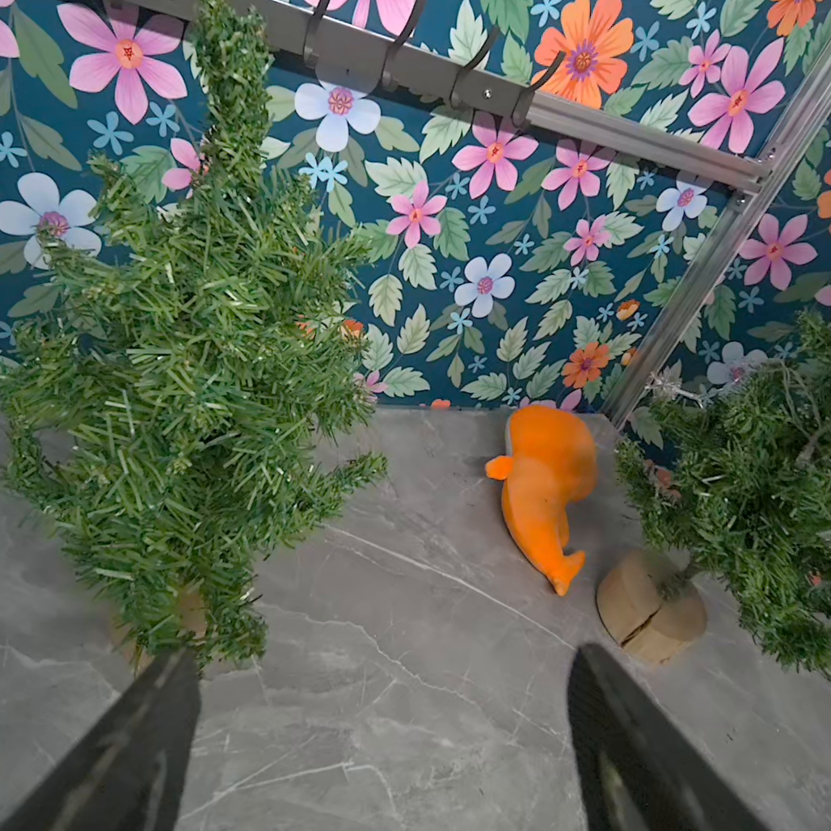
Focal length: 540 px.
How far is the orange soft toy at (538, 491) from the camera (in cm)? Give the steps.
Real span ≈ 18.2 cm
Edges: (528, 560), (551, 407)
Apparent span = √((551 - 528)² + (560 - 407)²) = 155 px
Distance from the camera = focal length · real span / apparent span = 540 · 18.2 / 155 = 63.4 cm
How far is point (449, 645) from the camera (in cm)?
50.3
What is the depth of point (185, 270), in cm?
25.5
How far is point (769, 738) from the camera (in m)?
0.531
